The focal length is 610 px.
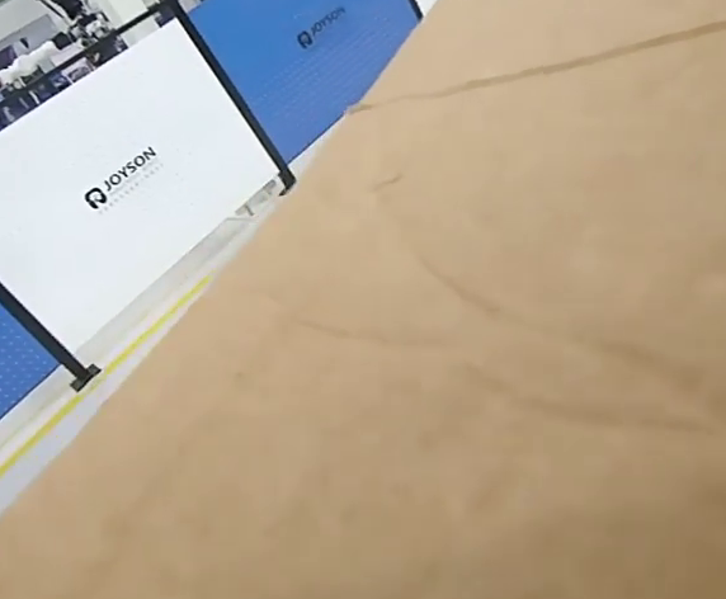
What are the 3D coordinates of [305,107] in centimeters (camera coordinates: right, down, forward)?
(-31.5, -105.0, 325.6)

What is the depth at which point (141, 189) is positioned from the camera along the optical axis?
9.161 feet

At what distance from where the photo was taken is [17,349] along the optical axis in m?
2.587

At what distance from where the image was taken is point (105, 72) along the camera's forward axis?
259.9 cm

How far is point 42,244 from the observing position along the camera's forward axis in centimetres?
259.1

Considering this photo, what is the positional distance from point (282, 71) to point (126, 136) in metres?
0.913

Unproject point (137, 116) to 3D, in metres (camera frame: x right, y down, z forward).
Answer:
(-1.034, -0.838, 2.710)

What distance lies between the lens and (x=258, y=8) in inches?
118.04

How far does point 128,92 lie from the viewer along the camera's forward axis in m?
2.670

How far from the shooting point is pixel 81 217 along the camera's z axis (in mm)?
2666

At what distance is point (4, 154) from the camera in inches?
95.54

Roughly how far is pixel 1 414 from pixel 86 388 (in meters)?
0.354

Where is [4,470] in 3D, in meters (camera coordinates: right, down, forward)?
(-1.439, 0.686, 2.447)

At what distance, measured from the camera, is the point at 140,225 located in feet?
9.276
